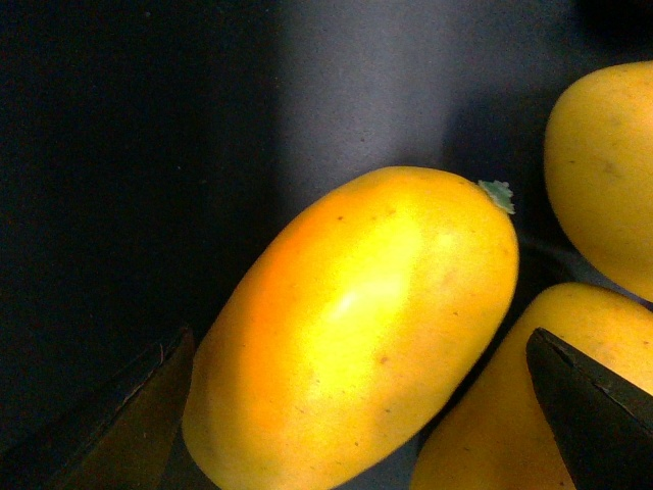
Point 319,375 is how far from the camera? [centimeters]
8.4 centimeters.
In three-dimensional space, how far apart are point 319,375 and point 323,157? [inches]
2.9 inches.
